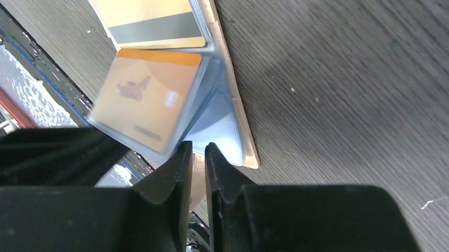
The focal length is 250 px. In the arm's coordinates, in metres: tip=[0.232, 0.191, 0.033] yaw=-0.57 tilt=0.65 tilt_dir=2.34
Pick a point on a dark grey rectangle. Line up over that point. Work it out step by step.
Dark grey rectangle: at (173, 26)
Going straight down, the gripper lands at: (215, 128)
Gap right in the image ≈ -0.026 m
Gap up in the image ≈ 0.061 m
Image right, in the arm's axes = (cos(yaw), sin(yaw)) = (cos(-0.57), sin(-0.57)) = (0.842, -0.540)
Image up, in the arm's axes = (-sin(yaw), cos(yaw)) = (0.540, 0.842)
Move = gap right × image right + gap up × image up = -0.026 × (0.842, -0.540) + 0.061 × (0.540, 0.842) = (0.011, 0.065) m
New position = tip + move = (0.232, 0.191) + (0.011, 0.065) = (0.243, 0.256) m
Distance to move = √(0.011² + 0.065²) = 0.066 m
Lined up before moving (within 0.02 m)? 0.066 ≥ 0.02, so no
